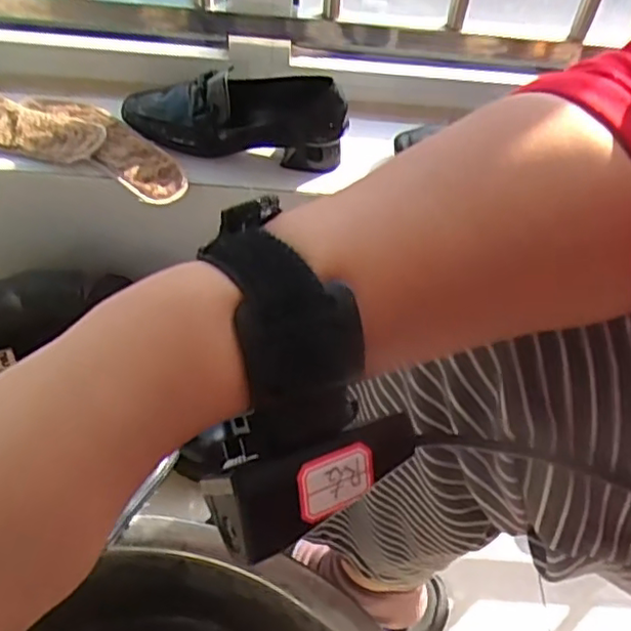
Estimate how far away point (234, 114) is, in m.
0.68
